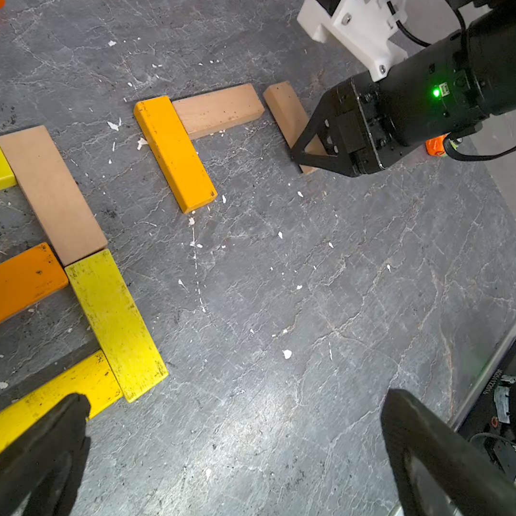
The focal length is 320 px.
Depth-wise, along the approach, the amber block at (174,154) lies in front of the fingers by 19.2 cm.
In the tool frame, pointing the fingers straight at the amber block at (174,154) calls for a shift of 4.9 cm to the left and 2.6 cm up.
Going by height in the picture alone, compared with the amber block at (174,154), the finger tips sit lower.
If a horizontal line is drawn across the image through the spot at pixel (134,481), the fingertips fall above it.
